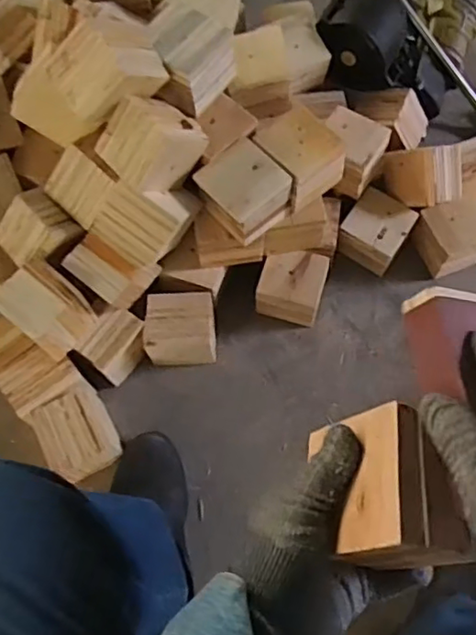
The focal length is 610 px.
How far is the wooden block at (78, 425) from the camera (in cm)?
85.7
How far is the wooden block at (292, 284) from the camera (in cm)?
96.3
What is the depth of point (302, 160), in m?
0.82
